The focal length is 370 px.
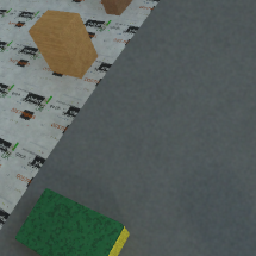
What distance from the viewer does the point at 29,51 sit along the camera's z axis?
196.2cm

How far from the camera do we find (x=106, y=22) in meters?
1.928

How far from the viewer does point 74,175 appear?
434mm

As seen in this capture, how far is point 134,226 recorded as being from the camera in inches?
14.87

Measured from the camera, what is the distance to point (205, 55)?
0.491m

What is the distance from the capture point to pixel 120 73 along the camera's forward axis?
0.512 metres

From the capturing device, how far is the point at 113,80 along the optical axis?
50.7 centimetres
